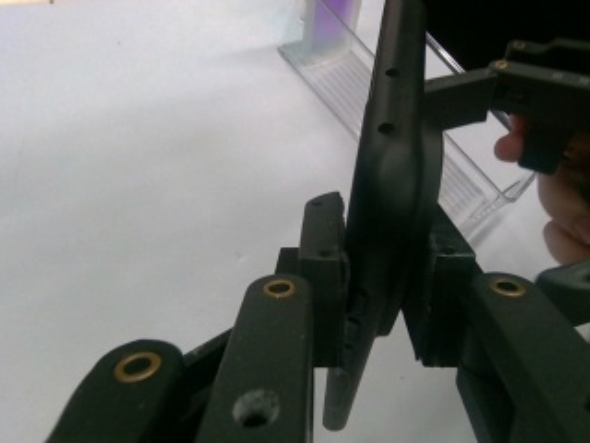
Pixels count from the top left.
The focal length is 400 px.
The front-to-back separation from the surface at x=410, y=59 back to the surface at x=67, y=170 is 17.0 cm.
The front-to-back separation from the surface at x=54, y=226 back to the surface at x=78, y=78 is 5.5 cm.
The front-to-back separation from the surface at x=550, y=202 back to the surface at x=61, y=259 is 4.4 cm.
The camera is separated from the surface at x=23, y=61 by 28.8 cm.
